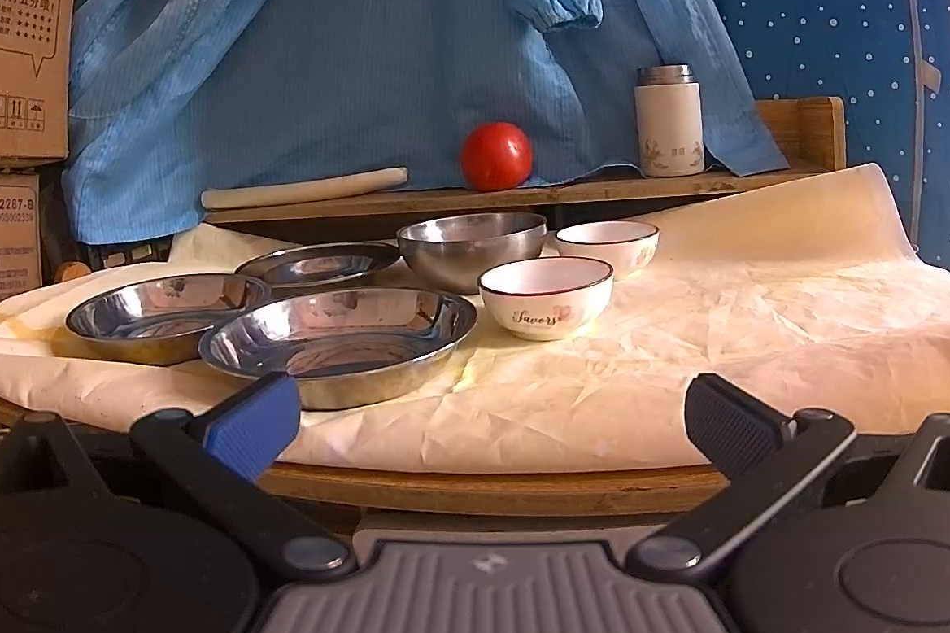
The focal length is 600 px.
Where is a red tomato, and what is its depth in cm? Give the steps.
Location: (495, 157)
Edges: (459, 156), (532, 156)
Size in the image = 532 - 459 = 73 px
Real size ≈ 7.2 cm
Depth = focal length · real size / size in the image = 600 · 7.2 / 73 = 59.2 cm
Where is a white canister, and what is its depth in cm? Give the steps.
Location: (668, 98)
Edges: (665, 65), (672, 176)
Size in the image = √((672 - 665)² + (176 - 65)²) = 111 px
Real size ≈ 11.1 cm
Depth = focal length · real size / size in the image = 600 · 11.1 / 111 = 60.0 cm
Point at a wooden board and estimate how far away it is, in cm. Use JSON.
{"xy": [649, 491], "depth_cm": 20.9}
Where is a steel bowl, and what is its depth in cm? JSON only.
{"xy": [351, 348], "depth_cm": 35.7}
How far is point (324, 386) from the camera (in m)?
0.278
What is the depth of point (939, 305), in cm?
31.8
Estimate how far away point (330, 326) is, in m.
0.379
